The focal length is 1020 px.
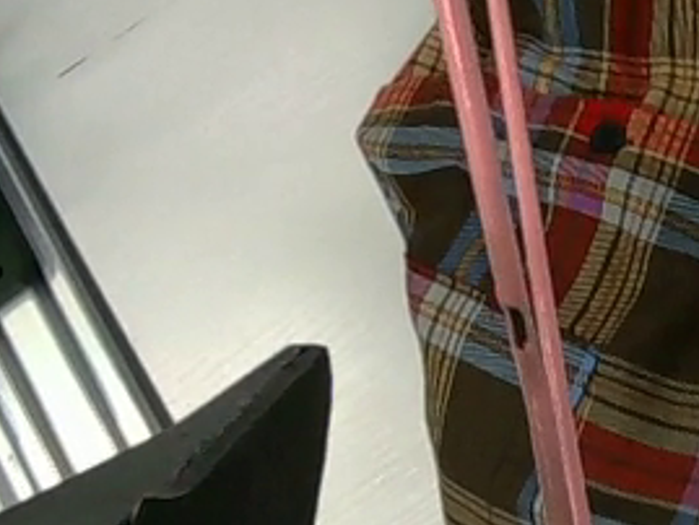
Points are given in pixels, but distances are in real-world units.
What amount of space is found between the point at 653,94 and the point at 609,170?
41 mm

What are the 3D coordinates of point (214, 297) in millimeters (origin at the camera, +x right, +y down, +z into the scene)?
(-59, 16, 483)

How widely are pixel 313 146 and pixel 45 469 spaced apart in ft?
0.630

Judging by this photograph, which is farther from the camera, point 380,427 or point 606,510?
point 380,427

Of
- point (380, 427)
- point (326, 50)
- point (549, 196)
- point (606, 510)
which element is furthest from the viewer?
point (326, 50)

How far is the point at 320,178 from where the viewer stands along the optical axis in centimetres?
47.3

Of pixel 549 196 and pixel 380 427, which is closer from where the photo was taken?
pixel 549 196

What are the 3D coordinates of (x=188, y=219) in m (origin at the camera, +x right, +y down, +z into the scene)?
(-0.072, -0.020, 0.493)

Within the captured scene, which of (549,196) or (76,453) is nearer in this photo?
(549,196)

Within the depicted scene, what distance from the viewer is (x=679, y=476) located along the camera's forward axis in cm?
31.5

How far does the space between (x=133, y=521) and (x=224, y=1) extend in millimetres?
442

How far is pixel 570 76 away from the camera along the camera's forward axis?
0.368 meters

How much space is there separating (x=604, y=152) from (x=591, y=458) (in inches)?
4.14

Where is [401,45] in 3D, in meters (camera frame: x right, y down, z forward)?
(0.025, -0.100, 0.469)

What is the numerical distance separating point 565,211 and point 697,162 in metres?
0.050

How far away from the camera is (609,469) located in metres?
0.325

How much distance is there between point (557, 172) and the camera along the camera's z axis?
0.351 m

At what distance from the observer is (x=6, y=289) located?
51.0 centimetres

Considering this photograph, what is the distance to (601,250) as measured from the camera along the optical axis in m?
0.347

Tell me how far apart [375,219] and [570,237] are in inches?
4.96

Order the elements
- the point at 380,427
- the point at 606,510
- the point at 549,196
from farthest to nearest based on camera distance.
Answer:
the point at 380,427 → the point at 549,196 → the point at 606,510

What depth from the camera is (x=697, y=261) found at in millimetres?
334

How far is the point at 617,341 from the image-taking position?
334 millimetres
